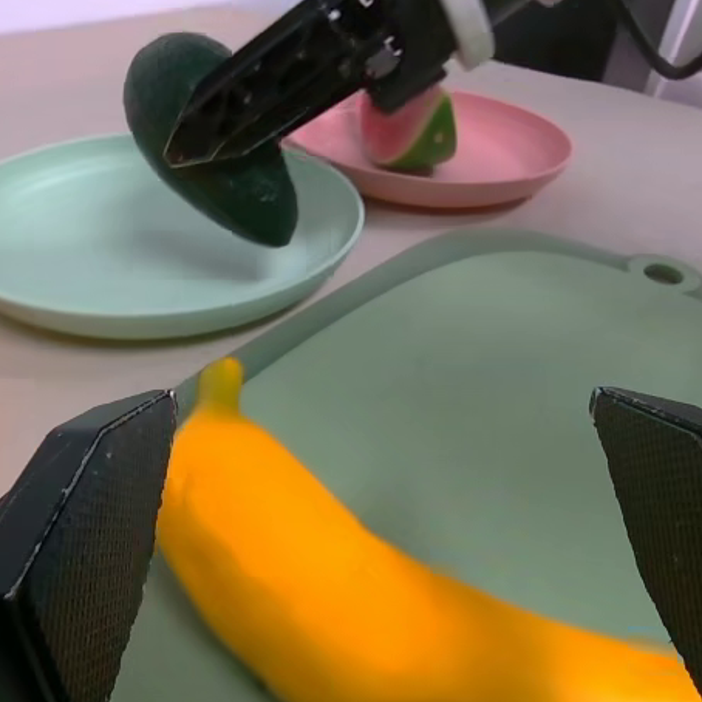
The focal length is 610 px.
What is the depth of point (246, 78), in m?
0.20
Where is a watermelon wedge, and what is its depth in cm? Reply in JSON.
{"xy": [415, 138], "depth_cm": 34.7}
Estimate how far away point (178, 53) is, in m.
0.22
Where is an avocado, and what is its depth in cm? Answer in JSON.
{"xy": [246, 192], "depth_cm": 24.3}
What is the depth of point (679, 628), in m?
0.08
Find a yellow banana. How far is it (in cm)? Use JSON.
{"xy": [432, 670], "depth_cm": 11.9}
